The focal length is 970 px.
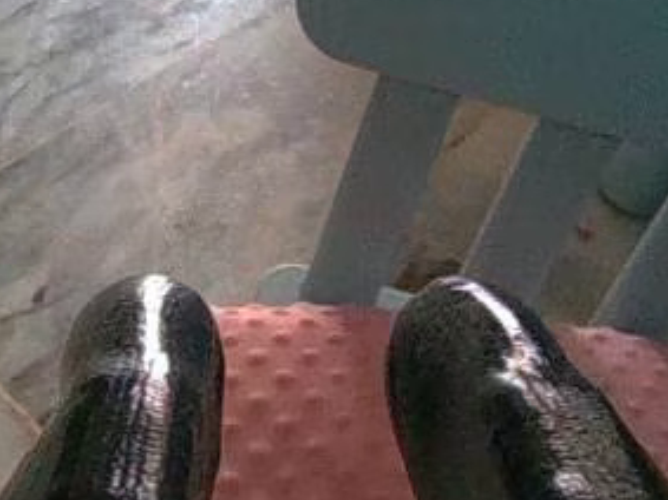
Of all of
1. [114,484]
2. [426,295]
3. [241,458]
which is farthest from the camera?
[241,458]

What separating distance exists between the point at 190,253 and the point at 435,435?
0.952 m

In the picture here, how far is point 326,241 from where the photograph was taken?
623 mm

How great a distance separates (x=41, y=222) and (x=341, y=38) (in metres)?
0.584

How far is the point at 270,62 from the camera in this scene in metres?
1.237

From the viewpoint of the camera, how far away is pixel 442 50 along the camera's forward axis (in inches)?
20.52

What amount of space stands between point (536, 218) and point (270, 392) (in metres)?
0.202

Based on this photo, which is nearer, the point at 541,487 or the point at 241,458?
the point at 541,487

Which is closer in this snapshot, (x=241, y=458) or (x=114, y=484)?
(x=114, y=484)

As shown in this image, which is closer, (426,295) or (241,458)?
(426,295)

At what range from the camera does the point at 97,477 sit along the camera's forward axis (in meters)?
0.065

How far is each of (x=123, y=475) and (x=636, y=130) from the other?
51.5 centimetres

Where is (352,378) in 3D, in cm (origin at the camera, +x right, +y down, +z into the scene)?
(0.9, 7.1, 52.1)

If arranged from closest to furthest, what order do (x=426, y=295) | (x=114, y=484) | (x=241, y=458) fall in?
1. (x=114, y=484)
2. (x=426, y=295)
3. (x=241, y=458)

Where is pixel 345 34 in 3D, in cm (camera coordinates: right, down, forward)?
(0.5, -11.6, 52.2)

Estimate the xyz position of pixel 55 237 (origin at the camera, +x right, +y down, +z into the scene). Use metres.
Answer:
(-0.300, -0.013, 1.000)

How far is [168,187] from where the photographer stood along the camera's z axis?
107.5cm

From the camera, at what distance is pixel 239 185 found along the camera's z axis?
1102 millimetres

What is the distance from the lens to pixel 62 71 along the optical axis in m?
1.142

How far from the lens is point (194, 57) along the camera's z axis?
3.967 feet

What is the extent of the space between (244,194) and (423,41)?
0.600 meters

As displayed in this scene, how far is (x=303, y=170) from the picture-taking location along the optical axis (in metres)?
1.139

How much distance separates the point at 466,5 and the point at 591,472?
0.459 meters
